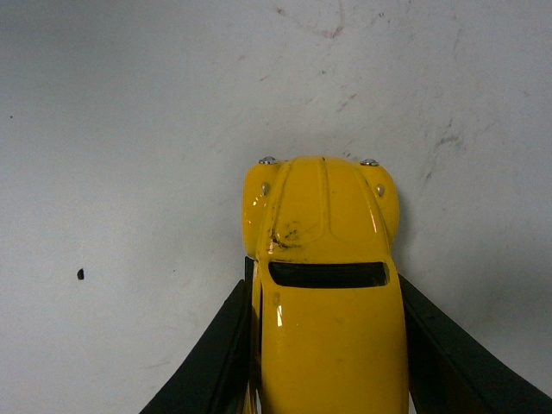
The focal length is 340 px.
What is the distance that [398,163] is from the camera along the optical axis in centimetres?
12.2

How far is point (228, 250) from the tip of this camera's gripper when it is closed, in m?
0.028

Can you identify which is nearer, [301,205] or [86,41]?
[301,205]

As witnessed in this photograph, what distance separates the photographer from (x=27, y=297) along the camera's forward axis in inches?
4.41

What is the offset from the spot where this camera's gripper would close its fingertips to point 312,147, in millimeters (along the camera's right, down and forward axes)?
(5, -45, 21)

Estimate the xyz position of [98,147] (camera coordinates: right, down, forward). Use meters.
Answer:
(-0.062, -0.022, 0.120)

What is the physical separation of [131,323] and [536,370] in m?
0.135

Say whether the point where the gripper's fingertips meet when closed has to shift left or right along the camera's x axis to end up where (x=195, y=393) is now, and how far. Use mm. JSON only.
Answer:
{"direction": "left", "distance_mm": 23}

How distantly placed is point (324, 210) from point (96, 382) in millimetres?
91

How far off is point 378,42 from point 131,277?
124mm

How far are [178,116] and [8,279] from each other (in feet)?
0.260

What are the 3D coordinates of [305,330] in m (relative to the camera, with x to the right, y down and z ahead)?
(0.007, 0.028, 0.080)

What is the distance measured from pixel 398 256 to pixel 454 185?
0.034 m

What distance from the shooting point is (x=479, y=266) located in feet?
0.386

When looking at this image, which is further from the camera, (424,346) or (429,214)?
(429,214)

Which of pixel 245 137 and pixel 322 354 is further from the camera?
pixel 245 137

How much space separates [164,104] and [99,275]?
0.207ft

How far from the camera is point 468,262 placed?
0.386 feet

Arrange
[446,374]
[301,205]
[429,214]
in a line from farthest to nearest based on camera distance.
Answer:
[429,214], [301,205], [446,374]

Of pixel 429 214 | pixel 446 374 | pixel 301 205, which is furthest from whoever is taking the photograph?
pixel 429 214

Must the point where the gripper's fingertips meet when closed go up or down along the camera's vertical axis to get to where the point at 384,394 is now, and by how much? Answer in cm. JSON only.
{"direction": "down", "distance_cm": 1.9}

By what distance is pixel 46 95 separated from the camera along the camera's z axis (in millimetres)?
123

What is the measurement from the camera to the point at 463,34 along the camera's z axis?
0.132m

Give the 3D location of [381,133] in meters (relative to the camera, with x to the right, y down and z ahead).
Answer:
(0.038, -0.028, 0.124)

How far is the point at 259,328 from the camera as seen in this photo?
0.083 meters

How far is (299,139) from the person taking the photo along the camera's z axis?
123 mm

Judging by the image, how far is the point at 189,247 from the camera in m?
0.114
